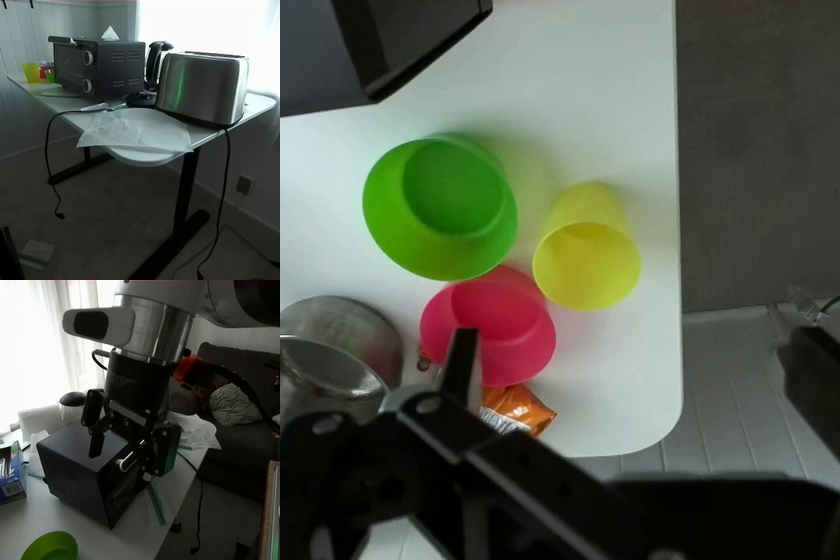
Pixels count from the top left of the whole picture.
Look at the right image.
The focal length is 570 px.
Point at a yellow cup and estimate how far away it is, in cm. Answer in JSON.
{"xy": [587, 256], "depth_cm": 47.4}
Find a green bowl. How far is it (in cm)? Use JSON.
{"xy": [441, 207], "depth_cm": 47.8}
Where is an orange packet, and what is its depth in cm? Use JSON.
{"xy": [519, 407], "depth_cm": 53.9}
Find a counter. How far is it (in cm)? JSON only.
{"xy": [601, 118], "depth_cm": 42.4}
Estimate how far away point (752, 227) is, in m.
1.295
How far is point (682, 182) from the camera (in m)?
1.250
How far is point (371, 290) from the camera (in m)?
0.532
